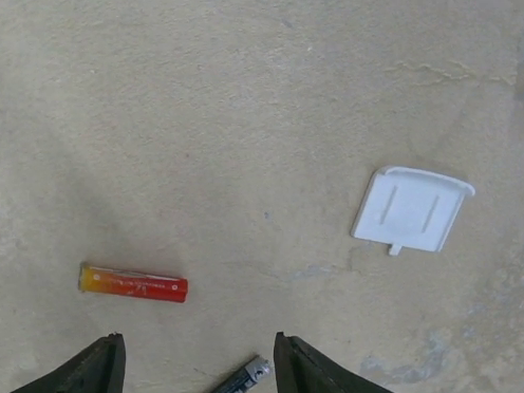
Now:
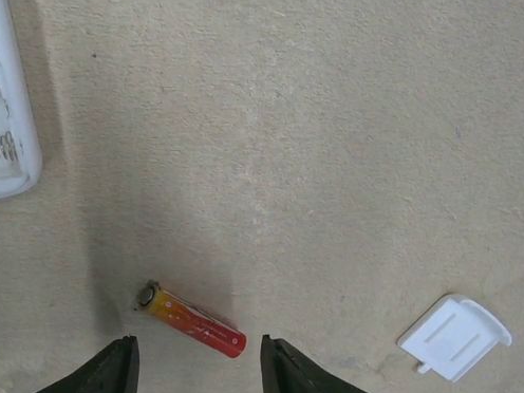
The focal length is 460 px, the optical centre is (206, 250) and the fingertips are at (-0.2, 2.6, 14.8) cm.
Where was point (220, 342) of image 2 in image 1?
[162, 293]
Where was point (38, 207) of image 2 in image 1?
out of view
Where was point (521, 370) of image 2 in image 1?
[518, 213]
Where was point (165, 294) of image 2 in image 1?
[94, 270]
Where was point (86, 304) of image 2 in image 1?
[41, 302]
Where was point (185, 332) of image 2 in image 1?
[129, 295]
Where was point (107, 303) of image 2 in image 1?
[57, 295]
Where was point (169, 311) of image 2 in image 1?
[103, 282]
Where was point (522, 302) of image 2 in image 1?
[471, 147]
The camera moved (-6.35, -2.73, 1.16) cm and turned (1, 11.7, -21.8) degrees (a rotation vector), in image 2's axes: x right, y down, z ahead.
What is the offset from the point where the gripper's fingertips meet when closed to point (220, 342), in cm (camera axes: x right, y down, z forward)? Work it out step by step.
Same point in image 1: (162, 293)
Lens distortion: small
With the camera's turn undone = (162, 293) rotated by (-1, -11.7, 21.8) degrees = (51, 264)
Parallax in x = 51 - 220 = -169 px
Pixels from centre = 51 - 206 = -155 px
Depth = (focal length × move right - pixels from centre × move ahead) / parallax = (460 × (-6.35) - (-155) × 1.16) / (-169) = (-2921 - (-179.8)) / (-169) = -2741.2 / (-169) = 16.2 cm
Right of the camera = (x - centre x) × depth / focal length = (220 - 206) × 16.2 / 460 = 0.5 cm
Down from the camera = (y - centre y) × depth / focal length = (342 - 250) × 16.2 / 460 = 3.2 cm
Offset = (right, down, depth) - fingertips = (0.5, 3.2, 16.2) - (-0.2, 2.6, 14.8) = (0.7, 0.6, 1.4) cm
If I closed now, would that point be between the fingertips? maybe
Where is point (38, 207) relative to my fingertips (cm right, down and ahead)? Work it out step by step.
Same point in image 1: out of view, so can't triangulate
Estimated depth ≈ 13.3 cm
Right of the camera = (x - centre x) × depth / focal length = (38 - 206) × 13.3 / 460 = -4.9 cm
Down from the camera = (y - centre y) × depth / focal length = (207 - 250) × 13.3 / 460 = -1.2 cm
Offset = (right, down, depth) - fingertips = (-4.9, -1.2, 13.3) - (-0.2, 2.6, 14.8) = (-4.7, -3.8, -1.5) cm
If I closed now, would that point be between the fingertips? no
